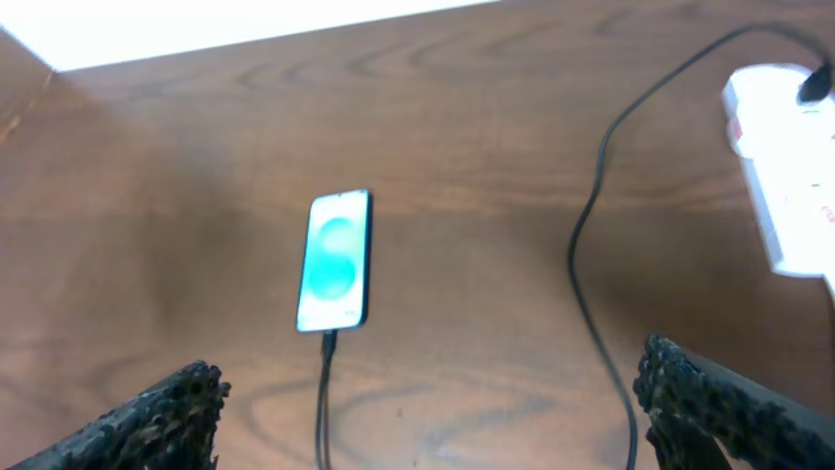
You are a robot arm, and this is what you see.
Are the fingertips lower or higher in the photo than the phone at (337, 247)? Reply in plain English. The fingertips are lower in the photo.
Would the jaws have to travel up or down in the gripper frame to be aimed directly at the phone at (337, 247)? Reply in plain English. Move down.
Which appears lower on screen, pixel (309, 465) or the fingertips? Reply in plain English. In the frame, pixel (309, 465) appears lower than the fingertips.
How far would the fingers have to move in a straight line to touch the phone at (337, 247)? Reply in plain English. roughly 377 mm
